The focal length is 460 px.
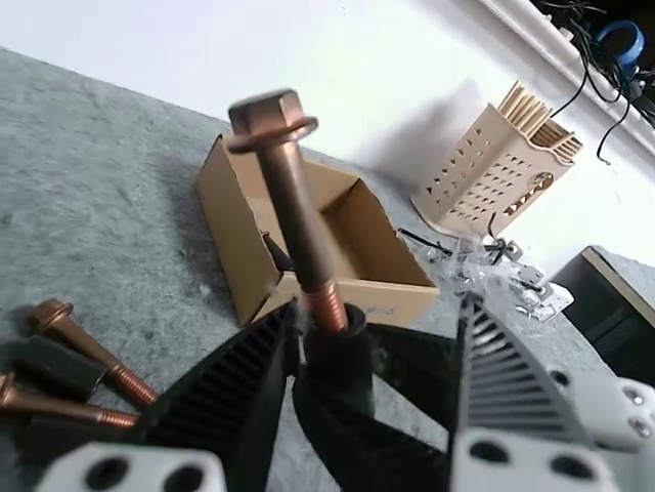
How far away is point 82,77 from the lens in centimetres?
39.7

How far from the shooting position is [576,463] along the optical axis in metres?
0.07

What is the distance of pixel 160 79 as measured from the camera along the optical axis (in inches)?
17.10

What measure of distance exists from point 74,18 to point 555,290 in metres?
0.60

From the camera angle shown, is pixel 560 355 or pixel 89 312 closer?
pixel 89 312

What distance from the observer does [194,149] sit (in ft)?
1.36

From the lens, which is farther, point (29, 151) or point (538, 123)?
point (538, 123)

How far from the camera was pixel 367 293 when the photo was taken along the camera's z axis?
0.31m

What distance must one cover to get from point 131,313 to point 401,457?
0.653 feet

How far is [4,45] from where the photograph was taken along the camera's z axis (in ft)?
1.19

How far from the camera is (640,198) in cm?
109.1

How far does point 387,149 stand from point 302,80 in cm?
17.1

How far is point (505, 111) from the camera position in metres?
0.58

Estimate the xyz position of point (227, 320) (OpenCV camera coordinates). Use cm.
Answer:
(-6.2, 4.5, 28.5)

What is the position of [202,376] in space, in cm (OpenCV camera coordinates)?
(-2.7, 2.8, 9.9)

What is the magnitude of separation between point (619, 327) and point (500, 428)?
131.7 cm

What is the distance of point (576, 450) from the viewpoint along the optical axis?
71mm

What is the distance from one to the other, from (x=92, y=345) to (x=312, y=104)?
38.4cm

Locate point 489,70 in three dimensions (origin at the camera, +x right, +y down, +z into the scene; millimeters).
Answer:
(210, -228, 599)

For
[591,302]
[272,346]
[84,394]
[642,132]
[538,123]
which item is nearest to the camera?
[272,346]

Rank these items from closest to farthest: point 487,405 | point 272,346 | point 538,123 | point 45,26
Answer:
1. point 487,405
2. point 272,346
3. point 45,26
4. point 538,123

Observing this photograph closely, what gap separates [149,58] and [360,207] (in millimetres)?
234

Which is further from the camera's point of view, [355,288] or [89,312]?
[355,288]
